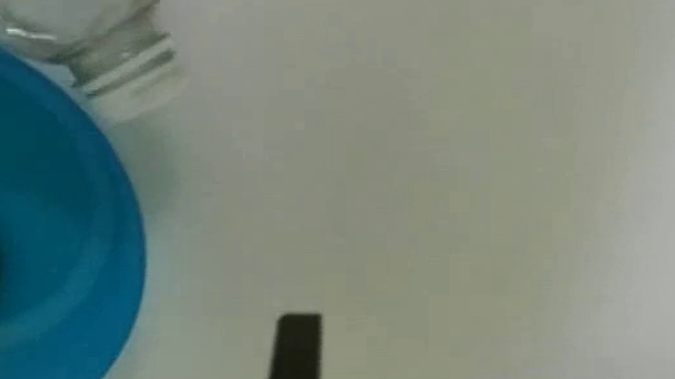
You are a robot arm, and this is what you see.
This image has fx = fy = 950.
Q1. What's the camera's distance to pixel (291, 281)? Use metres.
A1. Around 0.303 metres.

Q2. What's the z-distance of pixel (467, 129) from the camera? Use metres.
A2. Roughly 0.296 metres from the viewpoint.

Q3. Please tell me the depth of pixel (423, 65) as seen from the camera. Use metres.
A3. About 0.288 metres.

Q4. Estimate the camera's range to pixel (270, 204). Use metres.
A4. Roughly 0.294 metres.

